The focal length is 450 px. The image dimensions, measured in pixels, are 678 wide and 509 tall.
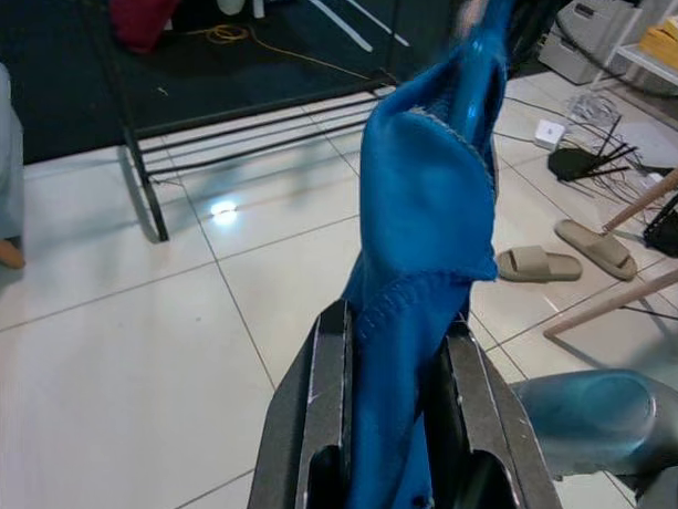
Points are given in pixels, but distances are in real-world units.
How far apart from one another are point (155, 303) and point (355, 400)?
1064 mm

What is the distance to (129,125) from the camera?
1.045 m

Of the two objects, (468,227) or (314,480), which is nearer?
(314,480)

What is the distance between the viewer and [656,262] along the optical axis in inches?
52.99

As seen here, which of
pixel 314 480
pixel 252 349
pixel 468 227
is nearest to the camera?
pixel 314 480

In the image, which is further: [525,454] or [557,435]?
[557,435]

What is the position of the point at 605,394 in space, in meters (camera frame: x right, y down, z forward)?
(0.224, 0.118, 0.370)

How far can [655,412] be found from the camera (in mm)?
346

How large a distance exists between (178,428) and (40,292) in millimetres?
456

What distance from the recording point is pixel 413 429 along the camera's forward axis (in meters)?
0.075

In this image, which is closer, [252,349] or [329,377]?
[329,377]

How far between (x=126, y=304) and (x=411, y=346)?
42.74 inches

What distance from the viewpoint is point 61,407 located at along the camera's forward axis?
873mm

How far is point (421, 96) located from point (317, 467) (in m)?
0.085

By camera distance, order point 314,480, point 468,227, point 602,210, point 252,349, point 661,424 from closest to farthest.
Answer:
point 314,480 → point 468,227 → point 661,424 → point 252,349 → point 602,210

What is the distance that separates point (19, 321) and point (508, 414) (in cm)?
114.5

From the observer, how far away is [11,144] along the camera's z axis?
39.23 inches

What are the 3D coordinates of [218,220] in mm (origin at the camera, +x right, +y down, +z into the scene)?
(-330, -92, 1233)

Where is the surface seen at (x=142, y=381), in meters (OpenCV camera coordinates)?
(-0.405, 0.260, 0.923)

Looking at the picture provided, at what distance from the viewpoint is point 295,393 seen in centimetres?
7.1

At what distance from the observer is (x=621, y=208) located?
146.4 cm

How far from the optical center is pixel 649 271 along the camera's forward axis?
1.319 meters
